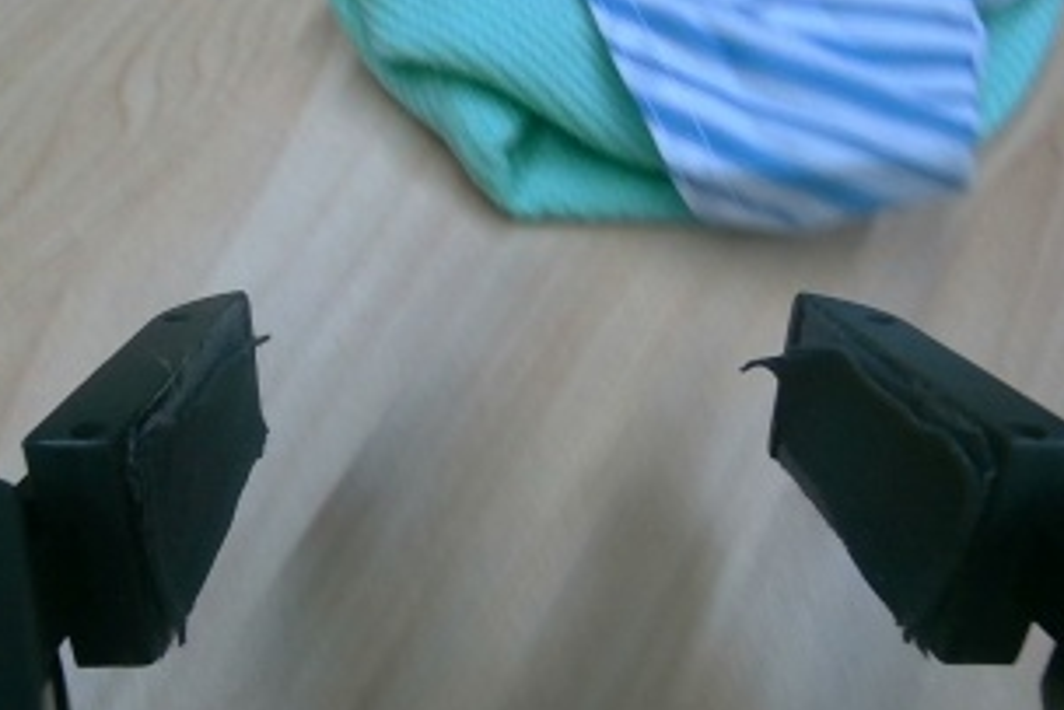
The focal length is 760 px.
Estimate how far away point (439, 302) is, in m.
0.13
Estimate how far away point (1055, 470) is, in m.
0.07
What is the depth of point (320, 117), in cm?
15.2
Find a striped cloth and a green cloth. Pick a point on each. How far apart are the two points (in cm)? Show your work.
Striped cloth: at (796, 40), depth ≈ 12.4 cm
Green cloth: at (463, 12), depth ≈ 13.2 cm
Offset across the image ≈ 5.5 cm
Depth offset = 13.2 - 12.4 = 0.8 cm
Distance = √(offset across the image² + depth offset²) = √(5.5² + 0.8²) = 5.6 cm
